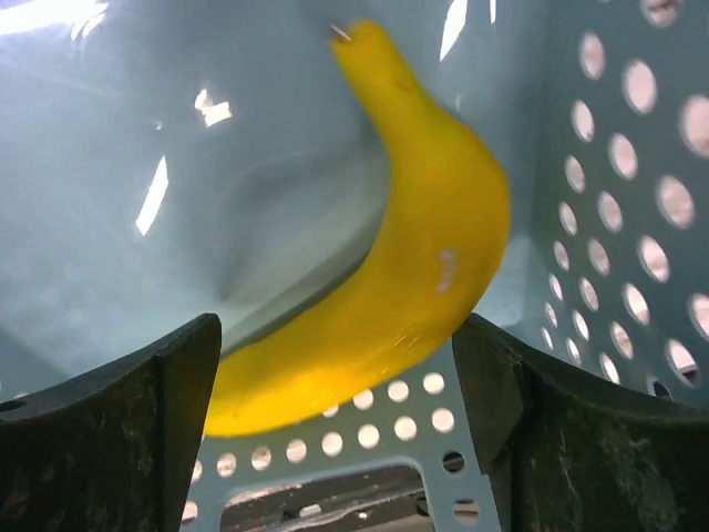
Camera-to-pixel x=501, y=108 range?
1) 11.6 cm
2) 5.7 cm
1) 11.6 cm

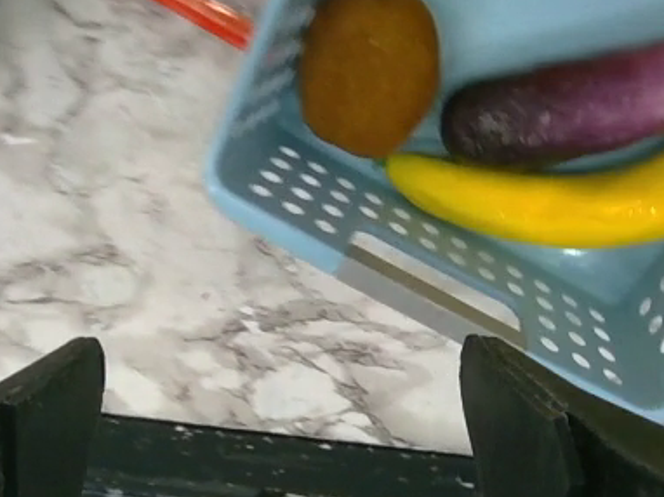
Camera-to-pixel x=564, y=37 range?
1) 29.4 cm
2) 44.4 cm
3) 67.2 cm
1) 29.4 cm

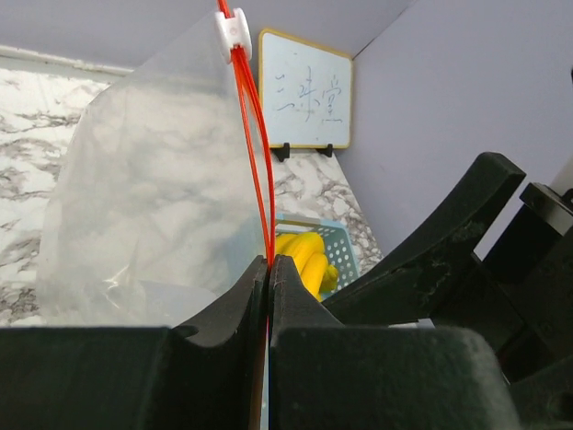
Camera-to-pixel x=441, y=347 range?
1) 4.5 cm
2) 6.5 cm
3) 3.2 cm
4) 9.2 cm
3) 3.2 cm

